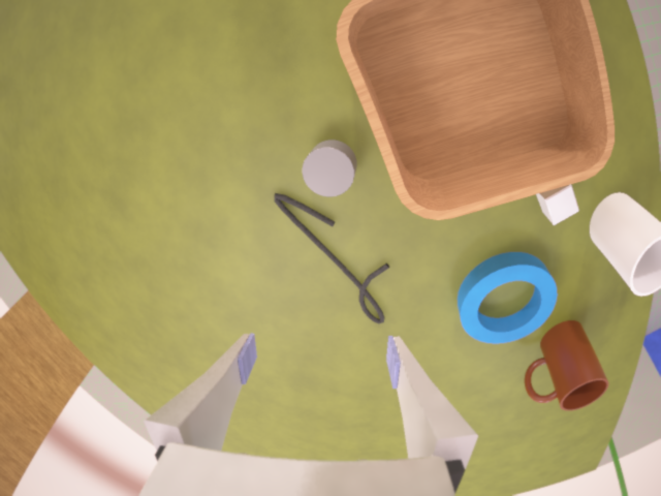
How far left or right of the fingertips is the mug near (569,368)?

28.1 cm to the right

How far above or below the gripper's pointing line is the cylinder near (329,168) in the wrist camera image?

9.6 cm up

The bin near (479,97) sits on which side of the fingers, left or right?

Right

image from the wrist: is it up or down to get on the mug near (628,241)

Up

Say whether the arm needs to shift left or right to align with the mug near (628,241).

Right

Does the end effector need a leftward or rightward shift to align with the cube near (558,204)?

Right

